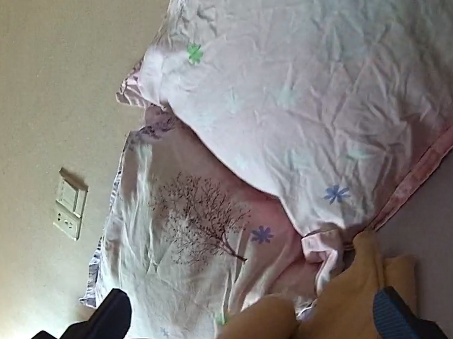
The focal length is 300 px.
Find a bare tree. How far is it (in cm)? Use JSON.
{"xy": [200, 217], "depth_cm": 38.2}
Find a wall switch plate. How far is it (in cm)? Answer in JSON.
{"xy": [66, 222], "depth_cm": 64.6}
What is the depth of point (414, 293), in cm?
20.2
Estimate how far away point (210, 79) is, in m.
0.284
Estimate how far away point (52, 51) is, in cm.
43.3
